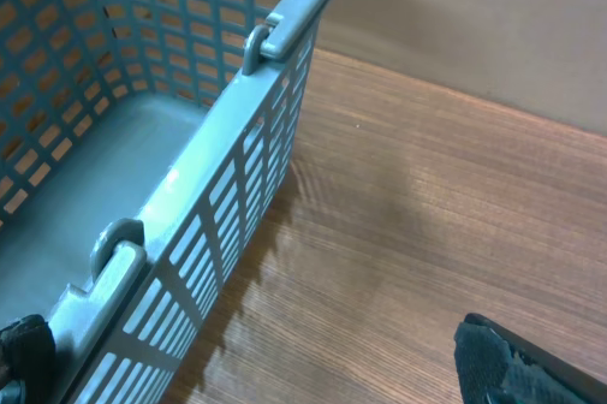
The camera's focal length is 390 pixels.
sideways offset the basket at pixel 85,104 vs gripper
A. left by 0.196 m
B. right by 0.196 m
A
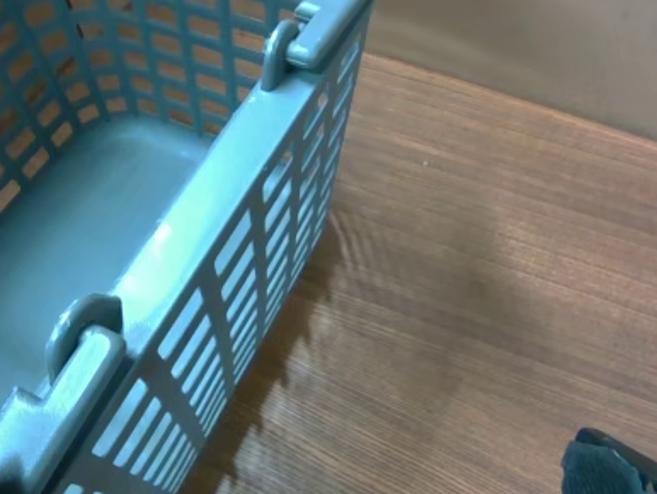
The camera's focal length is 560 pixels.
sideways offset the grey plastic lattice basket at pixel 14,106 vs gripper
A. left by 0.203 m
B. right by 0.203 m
A
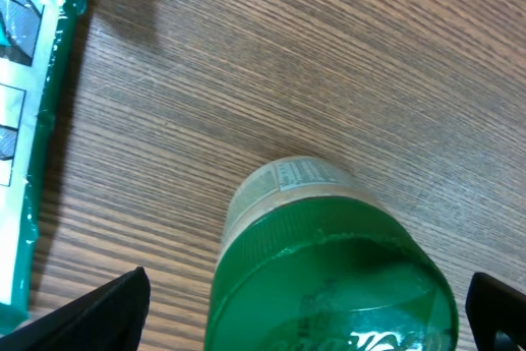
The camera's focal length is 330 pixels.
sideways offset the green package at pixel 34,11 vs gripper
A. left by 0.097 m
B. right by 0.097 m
A
